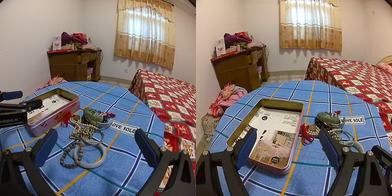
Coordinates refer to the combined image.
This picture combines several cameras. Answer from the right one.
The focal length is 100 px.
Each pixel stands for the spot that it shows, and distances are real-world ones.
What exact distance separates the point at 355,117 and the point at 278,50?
2214 mm

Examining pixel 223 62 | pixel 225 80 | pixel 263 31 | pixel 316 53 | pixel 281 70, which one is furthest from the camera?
pixel 281 70

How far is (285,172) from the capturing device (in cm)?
14.1

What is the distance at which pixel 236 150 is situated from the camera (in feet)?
0.204

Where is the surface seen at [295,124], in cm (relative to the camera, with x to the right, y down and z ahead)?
(0.5, 7.9, 27.3)

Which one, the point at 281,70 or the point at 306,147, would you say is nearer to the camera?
the point at 306,147

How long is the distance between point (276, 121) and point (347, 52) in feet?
8.694

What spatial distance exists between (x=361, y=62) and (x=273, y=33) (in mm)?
1981

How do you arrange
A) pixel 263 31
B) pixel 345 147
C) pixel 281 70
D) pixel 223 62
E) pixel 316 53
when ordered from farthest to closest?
pixel 281 70 → pixel 316 53 → pixel 263 31 → pixel 223 62 → pixel 345 147

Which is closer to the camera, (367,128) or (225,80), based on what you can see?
(367,128)

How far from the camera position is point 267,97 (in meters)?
0.391

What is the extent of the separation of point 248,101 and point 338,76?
625mm

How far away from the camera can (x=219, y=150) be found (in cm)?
16.9

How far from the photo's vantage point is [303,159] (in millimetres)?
183

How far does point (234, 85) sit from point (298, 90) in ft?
3.630

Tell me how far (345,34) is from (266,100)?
2632 millimetres

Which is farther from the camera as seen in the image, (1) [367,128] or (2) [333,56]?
(2) [333,56]

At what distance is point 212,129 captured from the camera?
74.4 cm

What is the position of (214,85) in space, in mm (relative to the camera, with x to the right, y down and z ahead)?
(-1141, -210, 1017)

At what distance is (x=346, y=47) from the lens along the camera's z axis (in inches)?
77.75

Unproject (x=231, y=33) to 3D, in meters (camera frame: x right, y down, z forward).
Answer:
(-1.166, -1.268, 1.211)

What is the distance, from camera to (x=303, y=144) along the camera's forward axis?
21.9cm

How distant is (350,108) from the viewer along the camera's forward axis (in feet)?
1.036
